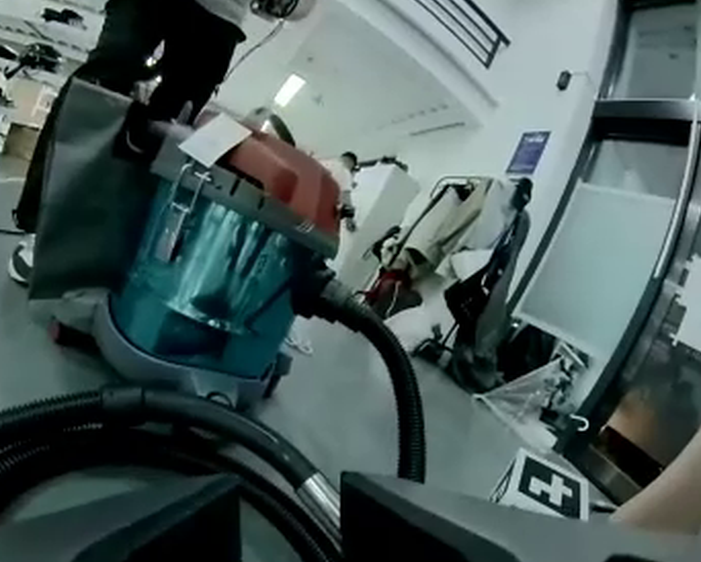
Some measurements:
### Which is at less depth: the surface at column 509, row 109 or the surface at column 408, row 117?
The surface at column 509, row 109

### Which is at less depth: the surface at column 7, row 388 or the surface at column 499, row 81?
The surface at column 7, row 388

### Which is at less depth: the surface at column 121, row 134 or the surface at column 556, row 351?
The surface at column 121, row 134

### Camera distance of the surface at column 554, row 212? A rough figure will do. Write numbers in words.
Eight feet

